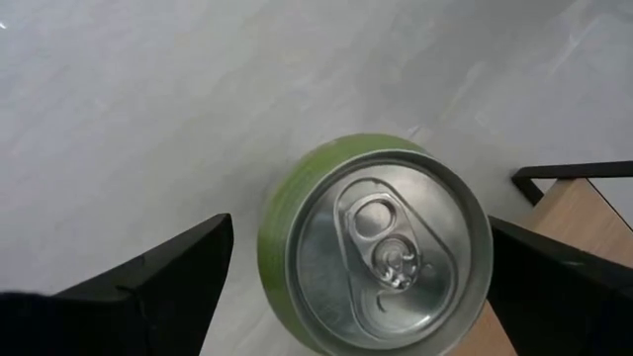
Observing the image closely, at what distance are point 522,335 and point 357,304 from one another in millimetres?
41

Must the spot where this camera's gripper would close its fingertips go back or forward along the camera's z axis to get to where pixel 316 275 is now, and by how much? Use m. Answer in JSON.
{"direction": "back", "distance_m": 0.024}

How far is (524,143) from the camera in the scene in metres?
0.231

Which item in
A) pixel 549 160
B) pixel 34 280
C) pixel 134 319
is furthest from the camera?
pixel 549 160

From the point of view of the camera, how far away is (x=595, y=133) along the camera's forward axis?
0.242m

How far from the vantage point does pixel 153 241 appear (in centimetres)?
18.5

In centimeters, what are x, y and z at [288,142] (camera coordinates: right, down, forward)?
(-1.7, -2.3, 20.0)

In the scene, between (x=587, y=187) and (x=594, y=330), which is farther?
(x=587, y=187)

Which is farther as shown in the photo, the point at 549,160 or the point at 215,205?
the point at 549,160

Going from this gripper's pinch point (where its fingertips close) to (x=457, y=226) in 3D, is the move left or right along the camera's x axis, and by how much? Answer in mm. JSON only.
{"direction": "right", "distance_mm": 29}

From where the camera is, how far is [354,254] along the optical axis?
85mm

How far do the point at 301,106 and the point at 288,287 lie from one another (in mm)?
138

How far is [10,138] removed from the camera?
17.2cm

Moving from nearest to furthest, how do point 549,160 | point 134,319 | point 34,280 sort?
point 134,319
point 34,280
point 549,160

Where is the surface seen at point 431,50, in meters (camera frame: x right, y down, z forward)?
(0.079, -0.088, 0.219)

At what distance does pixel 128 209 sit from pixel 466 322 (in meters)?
0.179

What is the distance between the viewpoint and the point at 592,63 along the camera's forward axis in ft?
0.796

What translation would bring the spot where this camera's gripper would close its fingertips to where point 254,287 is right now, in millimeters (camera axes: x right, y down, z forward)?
(-48, 48, 87)

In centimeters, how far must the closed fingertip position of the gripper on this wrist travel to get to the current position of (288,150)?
10.2

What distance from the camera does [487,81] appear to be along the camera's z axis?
22.6 centimetres

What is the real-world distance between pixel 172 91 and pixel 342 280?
0.159 meters

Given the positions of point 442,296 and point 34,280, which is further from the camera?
point 34,280

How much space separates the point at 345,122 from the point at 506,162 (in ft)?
0.401

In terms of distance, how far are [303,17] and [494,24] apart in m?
0.139

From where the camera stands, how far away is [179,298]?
2.98 inches

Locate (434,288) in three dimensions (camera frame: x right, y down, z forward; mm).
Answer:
(33, 30, 88)

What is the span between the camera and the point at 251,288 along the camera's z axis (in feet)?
0.644
